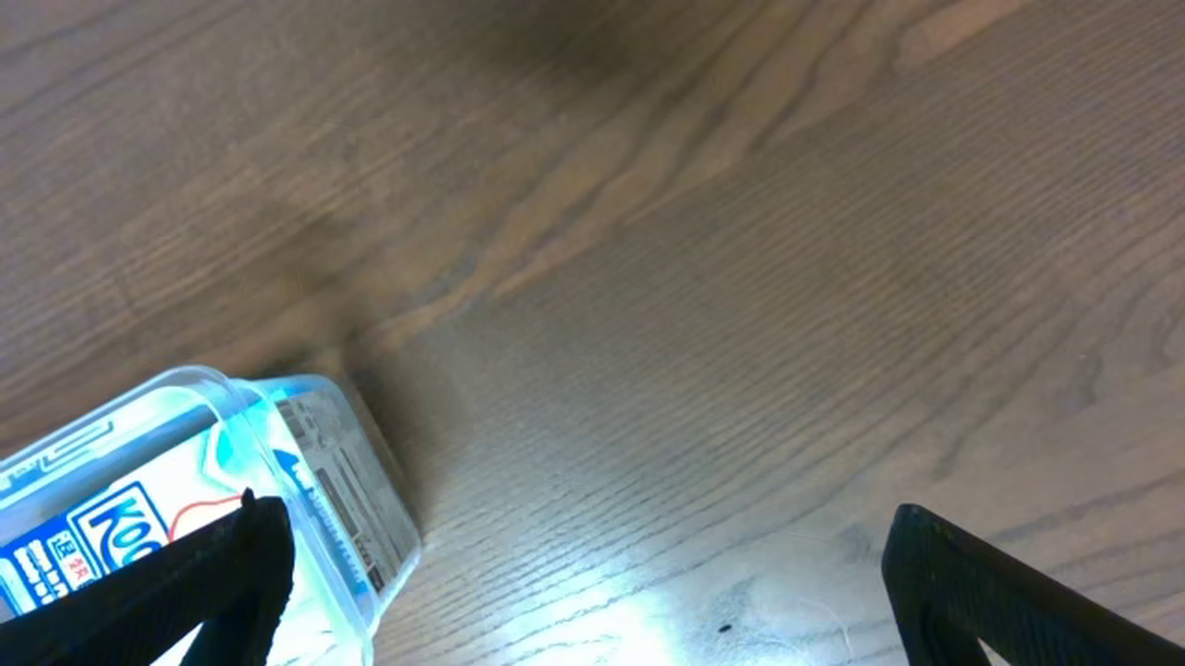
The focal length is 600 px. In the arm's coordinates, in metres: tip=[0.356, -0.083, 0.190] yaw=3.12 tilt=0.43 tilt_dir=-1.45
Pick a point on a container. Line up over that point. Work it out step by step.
Container: at (141, 472)
Going straight down, the gripper lands at: (615, 402)
Offset right in the picture ≈ -0.220 m
Offset up in the picture ≈ -0.033 m
Picture right, in the arm's axes = (cos(yaw), sin(yaw)) = (cos(3.12), sin(3.12)) = (-1.000, 0.022)
Picture up, in the arm's axes = (-sin(yaw), cos(yaw)) = (-0.022, -1.000)
Move = offset right × picture right + offset up × picture up = -0.220 × (-1.000, 0.022) + (-0.033) × (-0.022, -1.000) = (0.221, 0.028) m
New position = tip + move = (0.356, -0.083) + (0.221, 0.028) = (0.577, -0.055) m
Distance to move = √(0.221² + 0.028²) = 0.223 m
Lined up before the move (within 0.02 m)? 0.223 ≥ 0.02, so no
